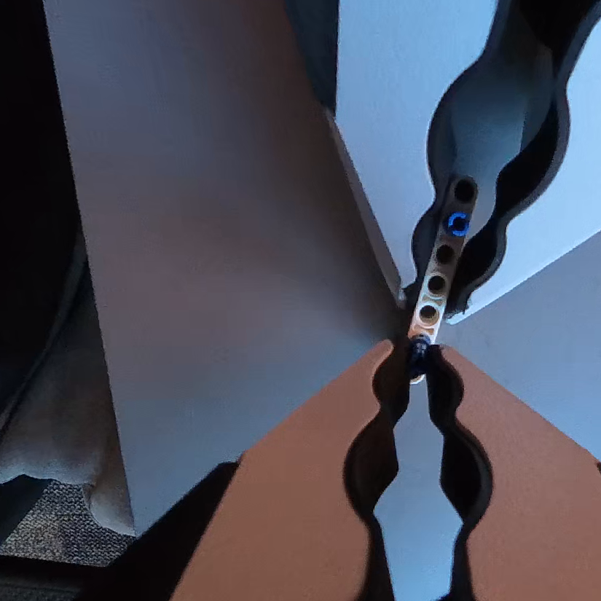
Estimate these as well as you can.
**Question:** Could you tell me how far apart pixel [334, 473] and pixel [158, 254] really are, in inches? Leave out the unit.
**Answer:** 4.4

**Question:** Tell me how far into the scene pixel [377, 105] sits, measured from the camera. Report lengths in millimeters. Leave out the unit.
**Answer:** 115

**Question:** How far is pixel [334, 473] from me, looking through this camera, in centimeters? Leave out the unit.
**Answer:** 9.0

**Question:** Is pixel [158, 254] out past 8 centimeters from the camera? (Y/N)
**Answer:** Y

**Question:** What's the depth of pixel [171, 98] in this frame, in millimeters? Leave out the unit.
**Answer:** 180

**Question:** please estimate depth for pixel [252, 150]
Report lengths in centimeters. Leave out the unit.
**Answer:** 17.6

